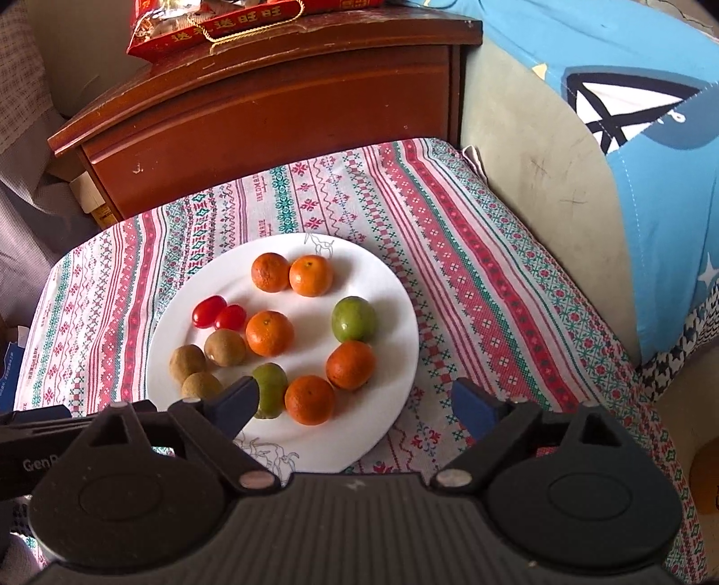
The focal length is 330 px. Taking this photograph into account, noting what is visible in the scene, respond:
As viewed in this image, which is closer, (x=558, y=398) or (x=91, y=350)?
(x=558, y=398)

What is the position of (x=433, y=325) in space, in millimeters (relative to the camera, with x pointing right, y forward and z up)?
(56, 231, -16)

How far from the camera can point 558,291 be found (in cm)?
22.0

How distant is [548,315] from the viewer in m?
0.213

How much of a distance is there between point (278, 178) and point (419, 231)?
0.550 ft

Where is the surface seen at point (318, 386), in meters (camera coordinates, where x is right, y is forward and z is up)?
(-0.021, 0.187, -0.048)

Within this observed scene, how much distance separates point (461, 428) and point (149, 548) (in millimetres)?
186

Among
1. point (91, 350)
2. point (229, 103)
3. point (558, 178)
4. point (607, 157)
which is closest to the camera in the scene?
point (607, 157)

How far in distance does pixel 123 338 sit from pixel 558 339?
1.181 feet

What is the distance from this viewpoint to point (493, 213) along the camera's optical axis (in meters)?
0.279

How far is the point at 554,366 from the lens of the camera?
0.645 feet

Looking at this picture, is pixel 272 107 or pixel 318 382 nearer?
pixel 318 382

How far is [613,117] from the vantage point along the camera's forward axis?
138 mm

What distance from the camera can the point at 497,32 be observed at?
212 millimetres

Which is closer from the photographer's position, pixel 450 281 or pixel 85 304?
pixel 450 281

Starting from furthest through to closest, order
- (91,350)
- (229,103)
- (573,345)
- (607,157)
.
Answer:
1. (229,103)
2. (91,350)
3. (573,345)
4. (607,157)

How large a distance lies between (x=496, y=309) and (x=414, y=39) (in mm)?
266

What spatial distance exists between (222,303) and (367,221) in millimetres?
148

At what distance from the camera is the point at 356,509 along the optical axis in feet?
0.161

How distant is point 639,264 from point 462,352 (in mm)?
137

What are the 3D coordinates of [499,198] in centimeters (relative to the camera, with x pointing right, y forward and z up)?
(15.6, 32.6, 11.3)

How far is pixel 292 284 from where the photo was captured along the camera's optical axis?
246 millimetres

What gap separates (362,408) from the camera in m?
0.193
